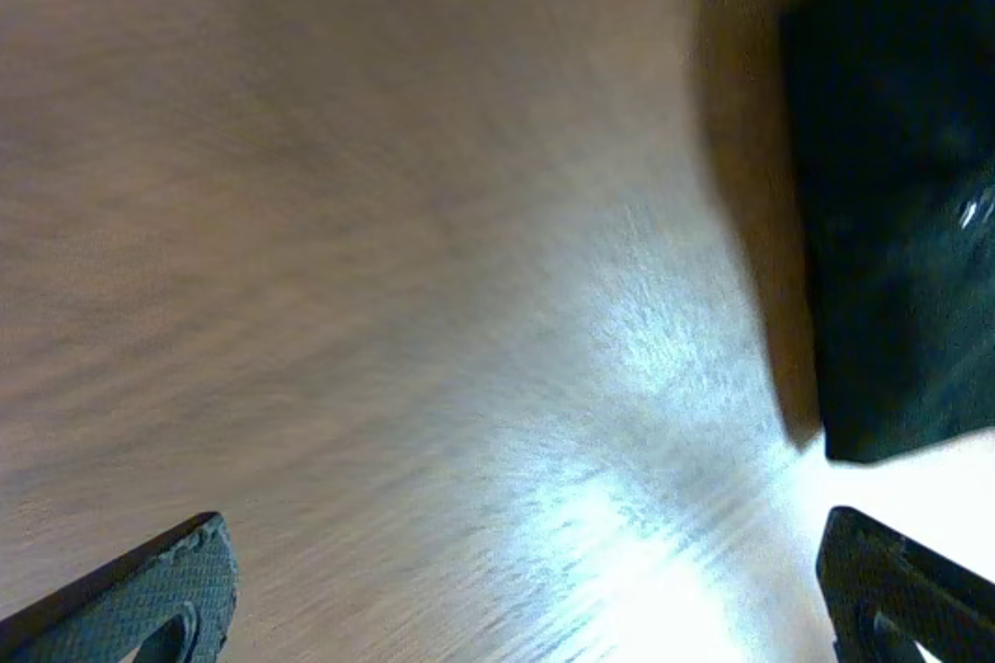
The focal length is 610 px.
Prompt: How would the gripper need to translate, in its own coordinates, for its tips to touch the black garment at (958,86)?
[A] left 15.5 cm, then up 5.6 cm, then forward 16.3 cm
[B] left 15.5 cm, then down 5.6 cm, then forward 16.3 cm
[C] right 15.5 cm, then down 5.6 cm, then forward 16.3 cm
[D] right 15.5 cm, then up 5.6 cm, then forward 16.3 cm
Response: [D] right 15.5 cm, then up 5.6 cm, then forward 16.3 cm

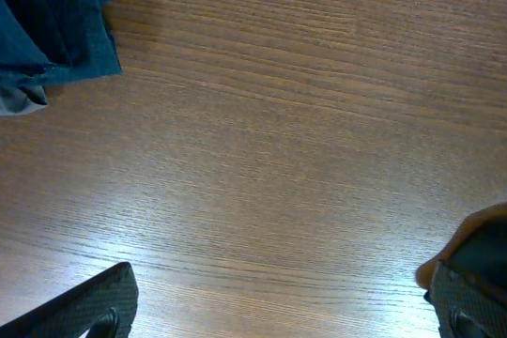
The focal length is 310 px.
Prompt: How would the gripper need to translate, in its own coordinates, for its tips to touch the cloth at (51,48)?
[A] left 13.7 cm, then up 5.8 cm, then forward 11.9 cm
[B] right 13.7 cm, then up 5.8 cm, then forward 11.9 cm
[C] left 13.7 cm, then down 5.8 cm, then forward 11.9 cm
[D] right 13.7 cm, then down 5.8 cm, then forward 11.9 cm
Response: [A] left 13.7 cm, then up 5.8 cm, then forward 11.9 cm

